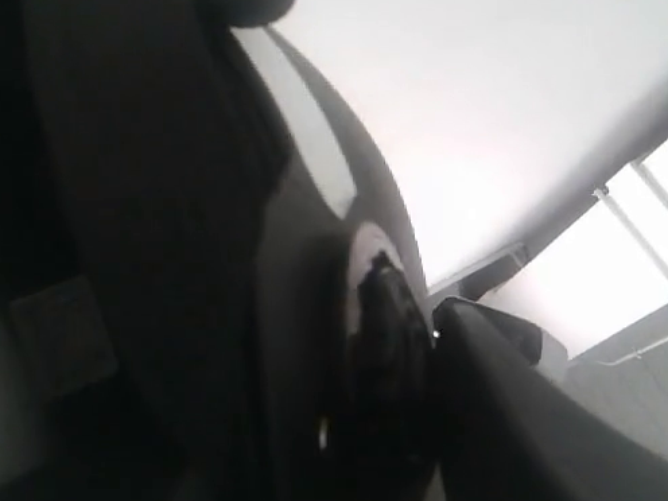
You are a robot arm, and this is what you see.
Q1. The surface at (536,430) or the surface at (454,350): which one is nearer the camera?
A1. the surface at (536,430)

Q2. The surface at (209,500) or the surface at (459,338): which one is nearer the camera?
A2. the surface at (209,500)

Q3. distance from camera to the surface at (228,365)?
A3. 8.8 cm

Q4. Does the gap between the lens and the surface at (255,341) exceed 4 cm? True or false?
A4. true

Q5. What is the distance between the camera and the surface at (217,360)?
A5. 8.8 cm

